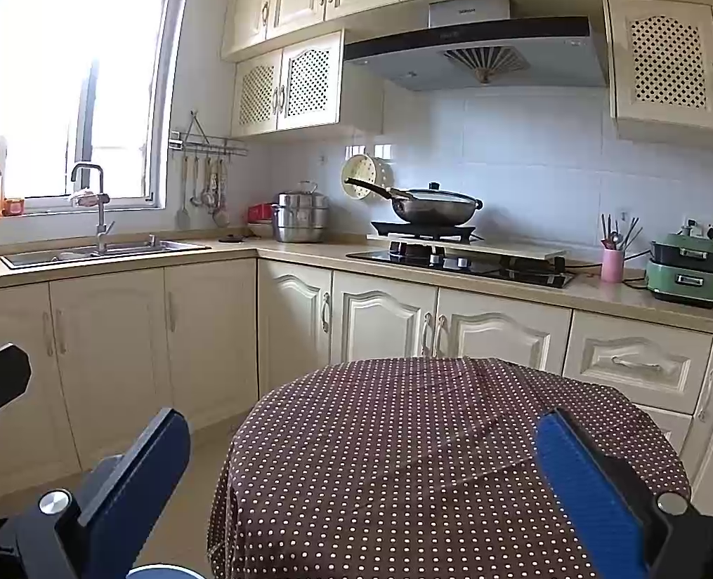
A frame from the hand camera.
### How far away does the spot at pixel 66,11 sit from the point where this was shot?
That's 1.4 metres.

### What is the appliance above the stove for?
It is a range hood, used to draw away smoke, steam and cooking fumes.

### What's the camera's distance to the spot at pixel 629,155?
The depth is 1.3 metres.

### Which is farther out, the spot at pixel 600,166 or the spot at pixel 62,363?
The spot at pixel 600,166 is the farther one.

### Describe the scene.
This is a bright kitchen with cream cabinets along two walls, a sink by the window and a stove under a range hood. Cookware and utensils sit on the counter or hang on the wall. In front is a surface covered with a dark brown polka-dot cloth, between two blue-padded gripper fingers.

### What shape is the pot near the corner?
Cylindrical

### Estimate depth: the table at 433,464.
0.4 metres from the camera.

